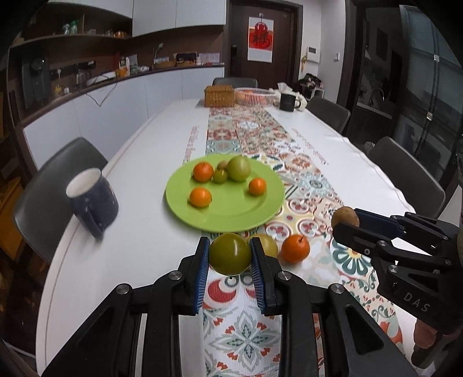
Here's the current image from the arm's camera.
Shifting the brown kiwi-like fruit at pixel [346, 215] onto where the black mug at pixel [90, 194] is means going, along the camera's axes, 32.1 centimetres to the left, 2.0 centimetres up and 8.6 centimetres forward.
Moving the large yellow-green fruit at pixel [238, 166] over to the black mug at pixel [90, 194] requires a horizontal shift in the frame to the left.
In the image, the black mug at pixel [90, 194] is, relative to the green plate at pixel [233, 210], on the left.
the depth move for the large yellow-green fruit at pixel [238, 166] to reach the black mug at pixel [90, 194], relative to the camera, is closer
